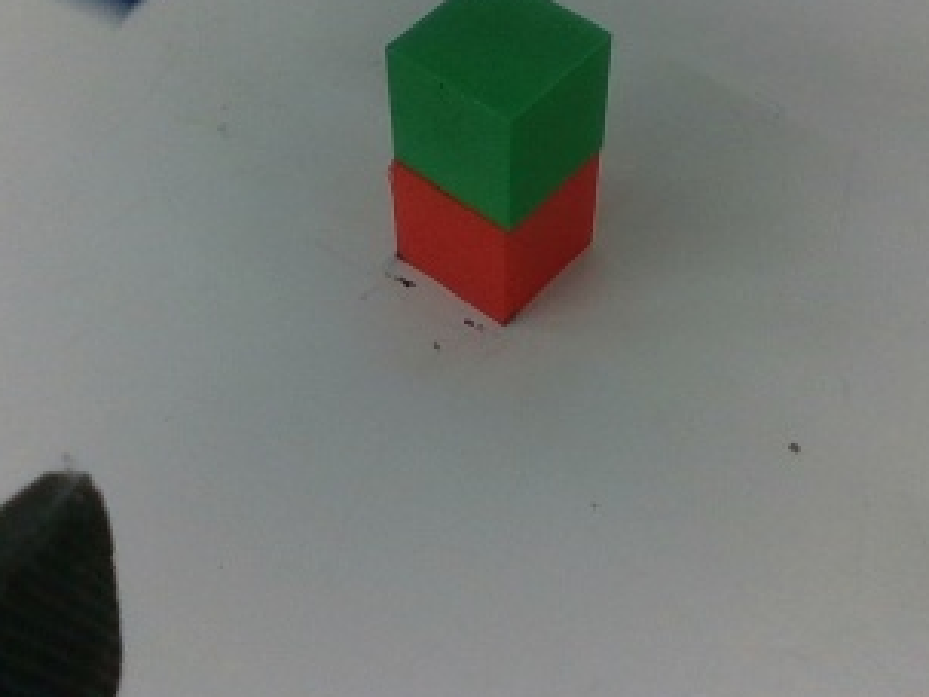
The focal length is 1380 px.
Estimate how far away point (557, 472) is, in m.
0.434
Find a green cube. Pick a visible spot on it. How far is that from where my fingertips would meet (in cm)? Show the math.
Where the fingertips would meet: at (526, 594), depth ~ 11.9 cm
Green cube: at (499, 65), depth ~ 40.7 cm
Forward = object depth - fingertip depth = 40.7 - 11.9 = 28.8 cm
Right of the fingertips ~ 1.0 cm
Down from the fingertips ~ -7.8 cm
Straight-line distance = sqrt(forward**2 + right**2 + down**2) = sqrt(28.8**2 + 1.0**2 + (-7.8)**2) = 29.9 cm
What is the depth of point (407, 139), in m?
0.437
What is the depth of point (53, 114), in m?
0.533
